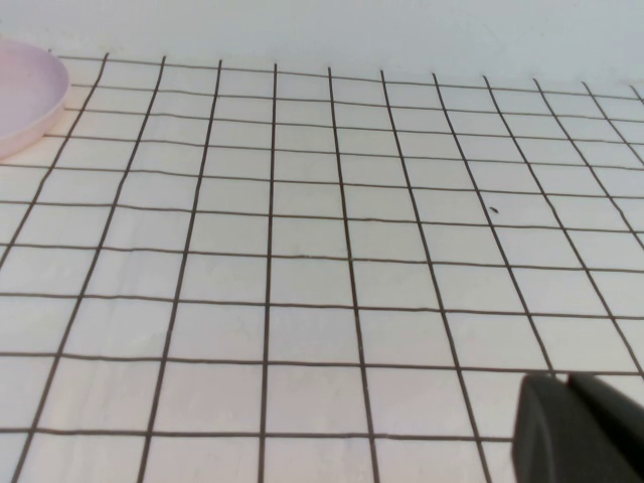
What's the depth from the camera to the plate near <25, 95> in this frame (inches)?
16.9 inches.

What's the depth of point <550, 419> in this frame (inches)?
3.6 inches.

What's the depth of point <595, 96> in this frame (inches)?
20.9 inches.

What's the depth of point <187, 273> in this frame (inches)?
12.6 inches.

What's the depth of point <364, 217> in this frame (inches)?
14.6 inches.

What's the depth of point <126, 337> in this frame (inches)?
11.2 inches.

